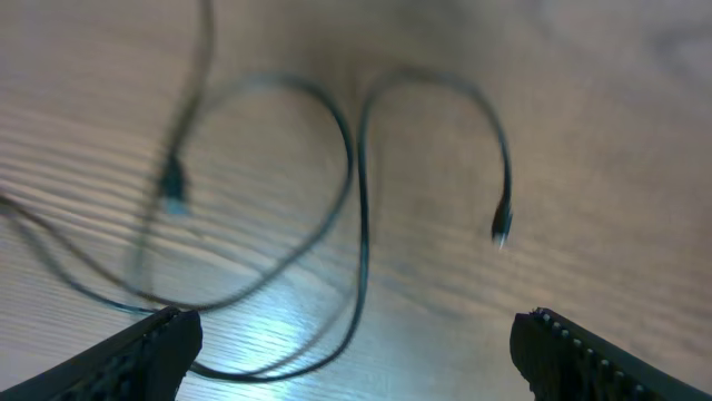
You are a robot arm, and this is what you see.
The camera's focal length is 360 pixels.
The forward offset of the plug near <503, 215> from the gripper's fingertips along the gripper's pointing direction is 17 centimetres.
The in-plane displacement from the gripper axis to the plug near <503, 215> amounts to 11 centimetres to the right and 6 centimetres down.
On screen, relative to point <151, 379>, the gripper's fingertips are higher.
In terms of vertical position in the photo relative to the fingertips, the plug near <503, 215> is further up.
